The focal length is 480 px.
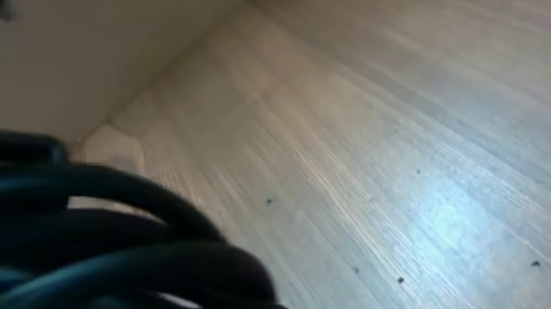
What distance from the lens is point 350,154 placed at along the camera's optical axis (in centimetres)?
49.7

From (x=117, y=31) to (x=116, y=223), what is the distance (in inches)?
30.07

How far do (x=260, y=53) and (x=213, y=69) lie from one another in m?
0.088

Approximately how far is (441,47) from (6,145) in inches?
18.77

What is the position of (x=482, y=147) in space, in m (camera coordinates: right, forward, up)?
(0.188, 0.412, 0.007)

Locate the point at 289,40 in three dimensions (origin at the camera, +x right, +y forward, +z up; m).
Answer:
(0.023, 0.692, 0.161)

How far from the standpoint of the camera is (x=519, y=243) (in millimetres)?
343

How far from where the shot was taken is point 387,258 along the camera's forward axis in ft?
1.313

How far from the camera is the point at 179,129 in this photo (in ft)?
2.335

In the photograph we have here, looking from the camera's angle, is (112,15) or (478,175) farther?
(112,15)

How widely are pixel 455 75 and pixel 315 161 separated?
0.172 m

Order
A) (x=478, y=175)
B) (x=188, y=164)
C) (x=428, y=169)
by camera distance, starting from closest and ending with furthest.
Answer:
(x=478, y=175) < (x=428, y=169) < (x=188, y=164)

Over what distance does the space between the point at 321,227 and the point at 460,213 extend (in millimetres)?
136

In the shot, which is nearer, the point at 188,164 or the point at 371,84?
the point at 371,84

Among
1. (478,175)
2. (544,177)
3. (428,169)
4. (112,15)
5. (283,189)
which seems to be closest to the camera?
(544,177)

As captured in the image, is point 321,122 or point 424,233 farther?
point 321,122

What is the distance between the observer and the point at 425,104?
47.9 centimetres

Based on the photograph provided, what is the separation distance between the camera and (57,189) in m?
0.083

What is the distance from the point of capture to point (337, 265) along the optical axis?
1.393 ft

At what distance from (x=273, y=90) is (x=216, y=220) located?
0.194 m

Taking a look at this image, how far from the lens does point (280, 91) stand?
2.077 feet

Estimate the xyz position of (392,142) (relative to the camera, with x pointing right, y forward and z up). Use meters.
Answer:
(0.119, 0.474, 0.012)

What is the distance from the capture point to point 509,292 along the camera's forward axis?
326 millimetres
